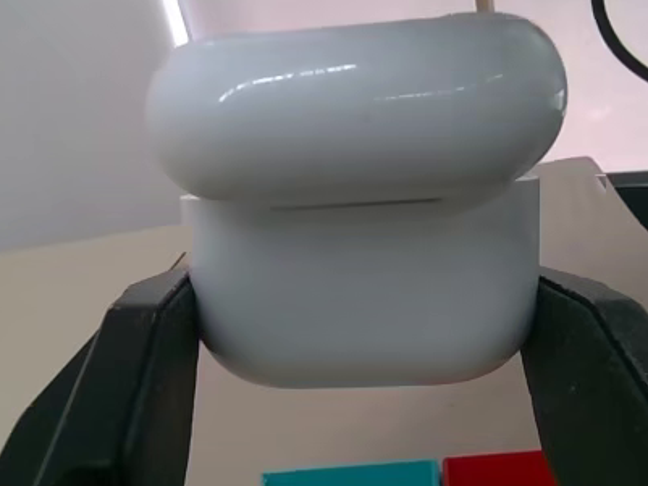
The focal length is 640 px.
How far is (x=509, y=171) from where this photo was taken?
0.247 feet

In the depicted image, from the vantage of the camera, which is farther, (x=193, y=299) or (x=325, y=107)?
(x=193, y=299)

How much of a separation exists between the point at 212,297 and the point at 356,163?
30 mm

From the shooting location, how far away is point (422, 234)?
85 mm

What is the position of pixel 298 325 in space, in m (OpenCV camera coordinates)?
(-0.004, 0.011, 0.089)

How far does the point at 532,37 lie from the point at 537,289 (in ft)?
0.12

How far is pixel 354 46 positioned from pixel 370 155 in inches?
0.50

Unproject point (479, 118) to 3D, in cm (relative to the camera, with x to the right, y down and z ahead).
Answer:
(1.7, -1.4, 7.1)

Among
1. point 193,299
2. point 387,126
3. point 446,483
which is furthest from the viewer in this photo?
point 446,483

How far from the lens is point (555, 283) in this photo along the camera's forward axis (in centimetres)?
8.7

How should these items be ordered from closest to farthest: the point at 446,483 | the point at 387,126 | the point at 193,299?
the point at 387,126, the point at 193,299, the point at 446,483

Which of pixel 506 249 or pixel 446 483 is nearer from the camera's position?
pixel 506 249

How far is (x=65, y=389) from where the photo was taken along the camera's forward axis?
0.07m

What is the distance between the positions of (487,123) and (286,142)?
0.02 meters

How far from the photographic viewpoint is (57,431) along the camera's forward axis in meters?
0.06

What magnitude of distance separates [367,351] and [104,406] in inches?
1.51

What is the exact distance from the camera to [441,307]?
0.09 metres

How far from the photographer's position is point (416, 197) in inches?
3.12

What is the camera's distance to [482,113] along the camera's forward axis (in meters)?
0.07

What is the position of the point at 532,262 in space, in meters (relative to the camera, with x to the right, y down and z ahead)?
(0.028, 0.003, 0.089)

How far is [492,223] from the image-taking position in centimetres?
8.4
